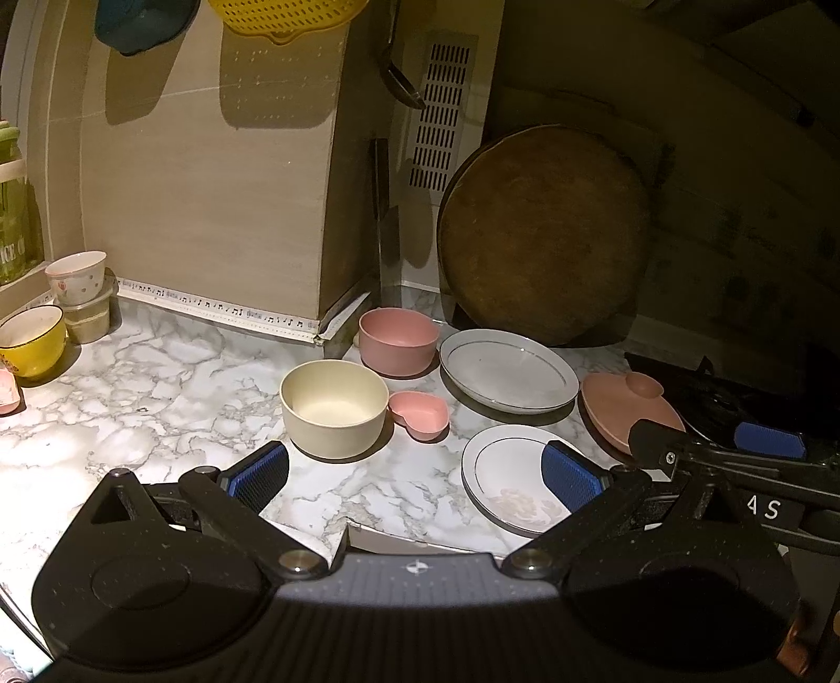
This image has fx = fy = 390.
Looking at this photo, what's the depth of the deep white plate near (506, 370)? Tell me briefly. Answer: 59.6 cm from the camera.
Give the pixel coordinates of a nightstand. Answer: I can't see the nightstand here.
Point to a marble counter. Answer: (157, 379)
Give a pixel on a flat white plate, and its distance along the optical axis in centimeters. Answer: (503, 481), 38.4 cm
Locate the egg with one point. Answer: I can't tell, because I don't see any egg.
